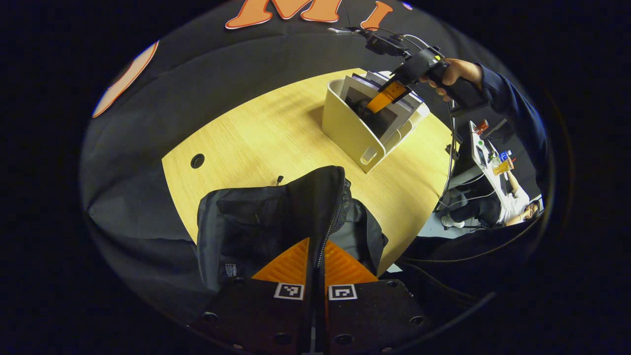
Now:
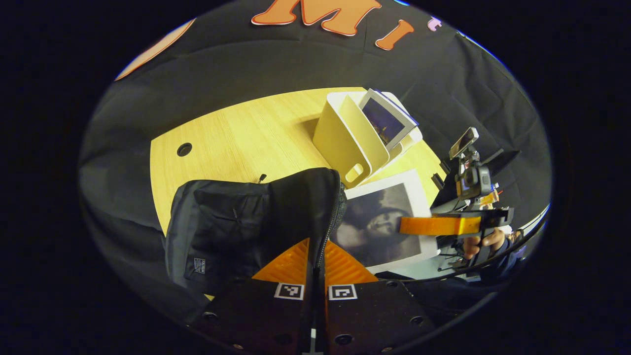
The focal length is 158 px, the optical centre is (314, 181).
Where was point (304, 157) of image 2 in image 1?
[317, 147]
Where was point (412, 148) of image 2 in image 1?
[422, 122]
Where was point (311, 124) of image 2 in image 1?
[317, 112]
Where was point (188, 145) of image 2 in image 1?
[200, 156]
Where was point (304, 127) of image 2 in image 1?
[310, 116]
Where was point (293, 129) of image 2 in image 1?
[300, 121]
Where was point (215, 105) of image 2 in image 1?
[216, 112]
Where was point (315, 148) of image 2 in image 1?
[326, 136]
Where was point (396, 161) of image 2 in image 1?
[408, 138]
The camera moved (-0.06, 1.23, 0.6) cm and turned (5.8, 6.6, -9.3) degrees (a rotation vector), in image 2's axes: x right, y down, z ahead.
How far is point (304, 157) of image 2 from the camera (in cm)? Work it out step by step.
Match in image 1: (317, 147)
Lens distortion: small
With the camera's turn undone = (317, 147) rotated by (-5.8, -6.6, 9.3) degrees = (303, 163)
Disparity in y = 163 - 157 = 6 px, too small to triangulate
Estimated depth ≈ 46.2 cm
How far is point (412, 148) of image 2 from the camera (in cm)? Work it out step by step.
Match in image 1: (422, 122)
Lens distortion: too large to triangulate
Estimated depth ≈ 66.0 cm
